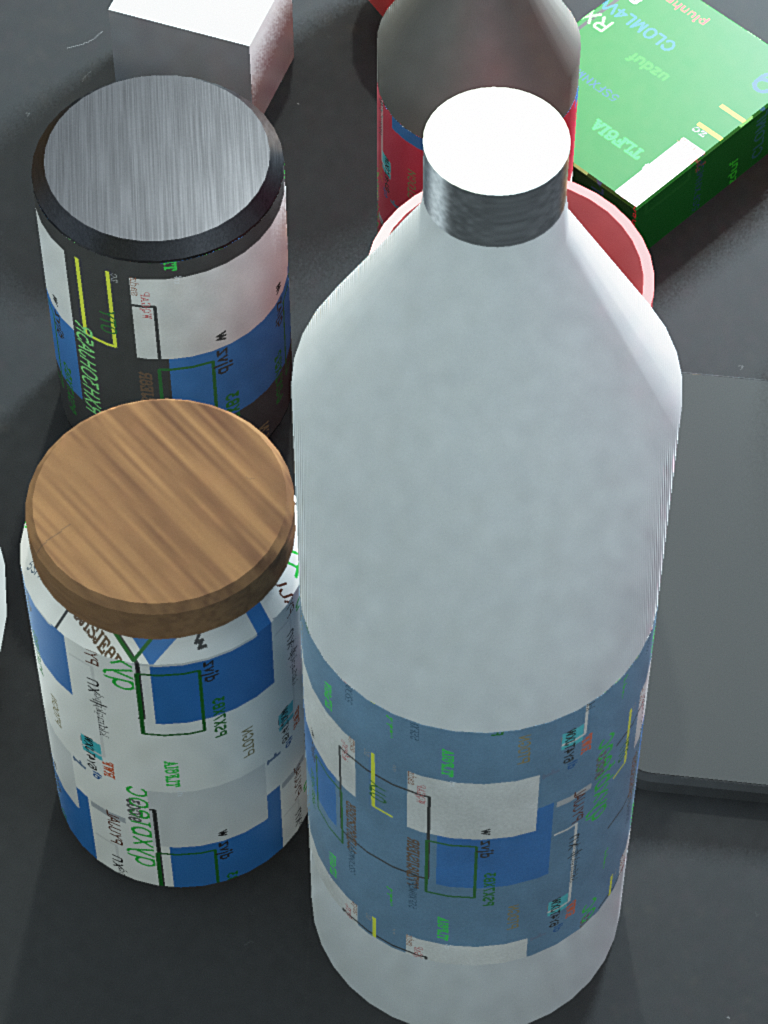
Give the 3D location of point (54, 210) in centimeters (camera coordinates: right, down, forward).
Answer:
(-9.5, -8.7, 89.4)

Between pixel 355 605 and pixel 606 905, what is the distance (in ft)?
0.555

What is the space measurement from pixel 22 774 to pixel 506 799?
0.202 metres

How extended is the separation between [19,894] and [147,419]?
0.159 meters

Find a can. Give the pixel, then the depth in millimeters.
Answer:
(166,249), 885 millimeters

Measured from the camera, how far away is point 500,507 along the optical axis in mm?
666

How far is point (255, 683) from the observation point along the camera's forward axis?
2.652ft

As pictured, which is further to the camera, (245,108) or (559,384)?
(245,108)

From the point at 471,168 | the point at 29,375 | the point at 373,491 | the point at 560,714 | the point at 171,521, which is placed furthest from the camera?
the point at 29,375

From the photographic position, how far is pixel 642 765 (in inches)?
35.38

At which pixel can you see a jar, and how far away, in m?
(169,639), 0.785 m

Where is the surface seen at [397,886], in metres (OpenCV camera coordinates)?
(0.003, 0.097, 0.800)

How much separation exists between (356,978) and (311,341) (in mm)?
235

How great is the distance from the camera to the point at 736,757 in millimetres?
900

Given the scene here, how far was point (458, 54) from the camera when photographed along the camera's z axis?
0.910 meters

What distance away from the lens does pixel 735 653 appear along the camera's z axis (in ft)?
3.025

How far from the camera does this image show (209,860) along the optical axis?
2.846 feet

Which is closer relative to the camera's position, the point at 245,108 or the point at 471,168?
the point at 471,168

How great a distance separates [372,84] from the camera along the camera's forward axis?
107.4 centimetres
